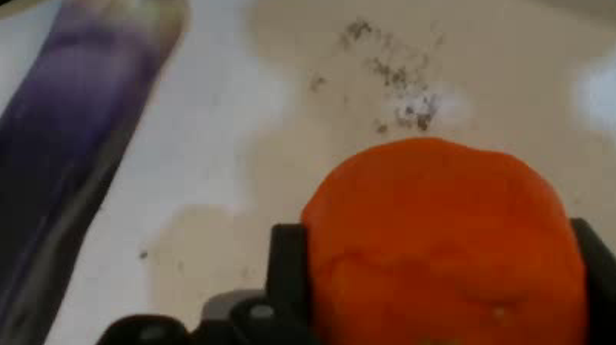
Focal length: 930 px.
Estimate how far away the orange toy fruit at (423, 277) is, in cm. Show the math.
Physical size ≈ 4.5 cm
Opposite edges: (311, 277), (584, 277)
Size in pixels = 584 - 311 = 273 px
Depth = focal length * physical size / size in pixels = 930 * 4.5 / 273 = 15.3 cm
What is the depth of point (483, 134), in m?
0.248
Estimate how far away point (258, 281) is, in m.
0.267
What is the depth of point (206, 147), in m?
0.268
